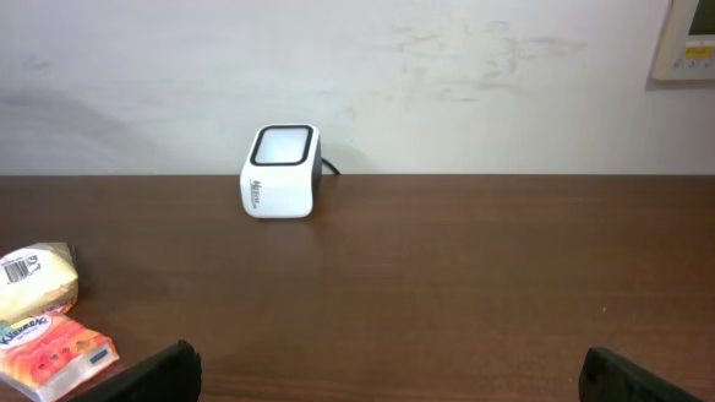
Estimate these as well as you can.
Straight-line distance, gripper fingertips to the orange carton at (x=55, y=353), in inches? A rough figure will do.

~12 in.

